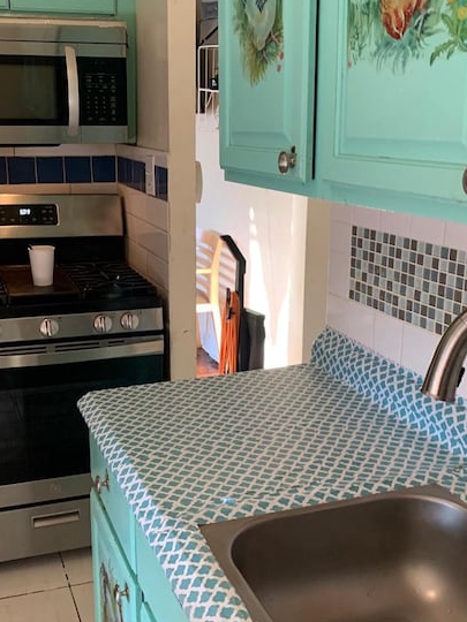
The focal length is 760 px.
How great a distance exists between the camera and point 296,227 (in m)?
3.79

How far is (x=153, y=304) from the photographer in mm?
2571

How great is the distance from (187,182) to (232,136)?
0.96 meters

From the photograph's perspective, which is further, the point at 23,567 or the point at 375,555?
the point at 23,567

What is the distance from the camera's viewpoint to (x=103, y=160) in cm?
310

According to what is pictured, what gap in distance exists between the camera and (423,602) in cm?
126

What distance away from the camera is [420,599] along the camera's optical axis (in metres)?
1.26

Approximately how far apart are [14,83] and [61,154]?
1.80 feet

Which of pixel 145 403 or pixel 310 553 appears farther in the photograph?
pixel 145 403

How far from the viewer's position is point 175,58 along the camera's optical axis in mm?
2380

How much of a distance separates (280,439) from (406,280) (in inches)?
16.5

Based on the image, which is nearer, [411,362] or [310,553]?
[310,553]

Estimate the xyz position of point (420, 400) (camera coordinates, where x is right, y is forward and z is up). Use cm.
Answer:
(37, 153, -18)

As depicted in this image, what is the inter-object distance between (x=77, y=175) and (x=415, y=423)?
1.99 meters

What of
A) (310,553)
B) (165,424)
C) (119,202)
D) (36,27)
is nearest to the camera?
(310,553)

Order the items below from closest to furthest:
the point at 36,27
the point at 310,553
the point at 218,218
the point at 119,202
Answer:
1. the point at 310,553
2. the point at 36,27
3. the point at 119,202
4. the point at 218,218

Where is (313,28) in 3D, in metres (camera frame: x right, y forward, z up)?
(0.13, 1.23, 0.45)

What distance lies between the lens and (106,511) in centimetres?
167

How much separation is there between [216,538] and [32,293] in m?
1.55

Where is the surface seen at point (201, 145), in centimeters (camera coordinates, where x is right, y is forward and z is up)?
(-19, 437, 95)

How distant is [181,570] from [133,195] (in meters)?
2.09

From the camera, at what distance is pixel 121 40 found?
102 inches

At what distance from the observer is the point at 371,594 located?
1272 millimetres
